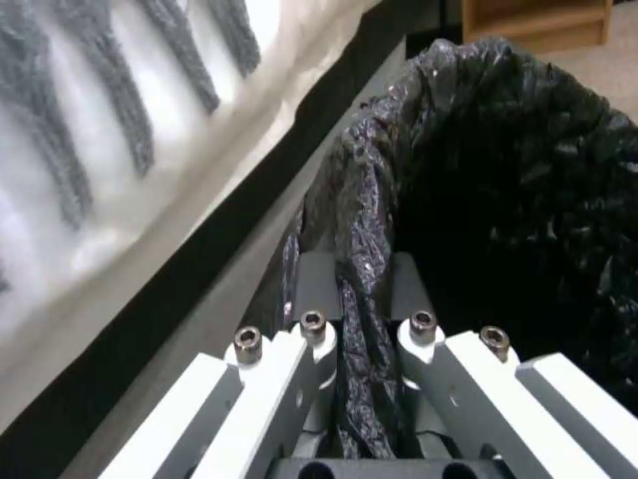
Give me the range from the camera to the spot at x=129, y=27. 0.213 meters.
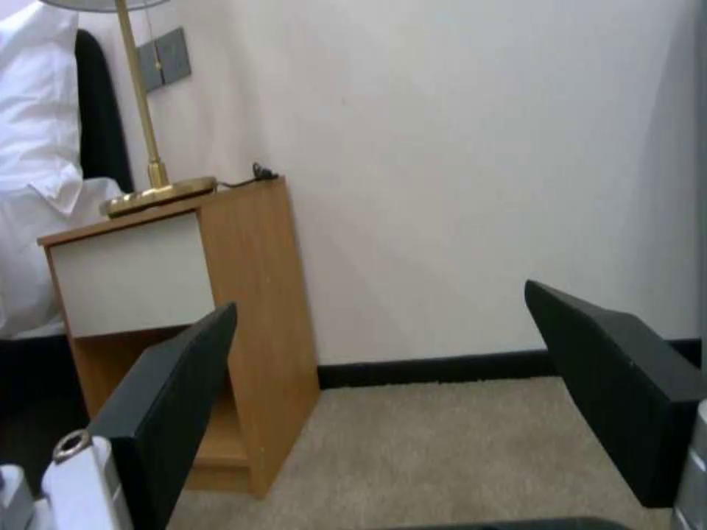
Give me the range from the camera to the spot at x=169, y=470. 0.085 meters.
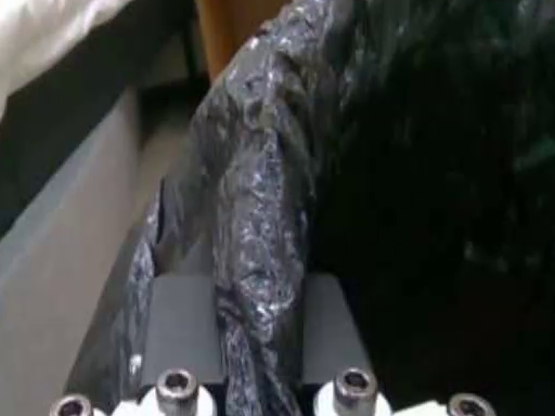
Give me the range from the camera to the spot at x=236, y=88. 0.145 meters.
